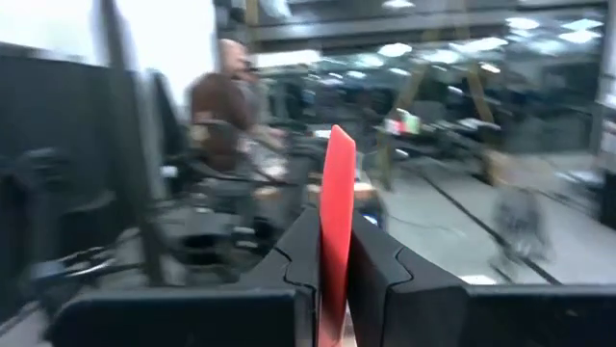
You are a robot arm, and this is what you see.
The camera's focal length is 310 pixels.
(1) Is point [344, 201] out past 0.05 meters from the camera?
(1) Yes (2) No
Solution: (1)
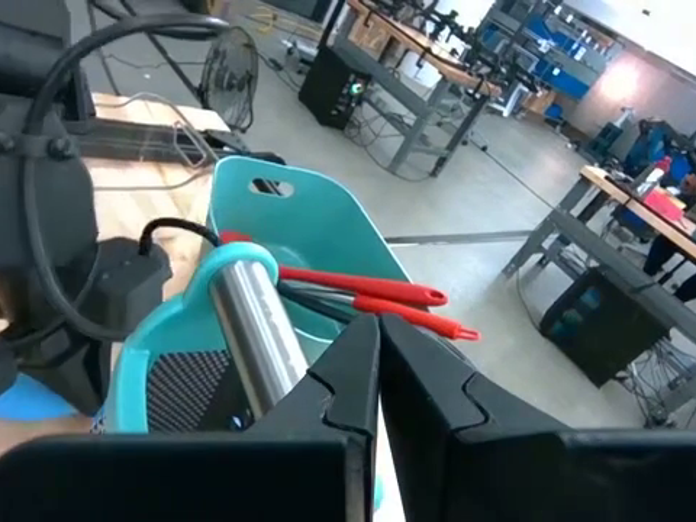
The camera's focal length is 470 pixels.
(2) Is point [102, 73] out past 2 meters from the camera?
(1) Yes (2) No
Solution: (1)
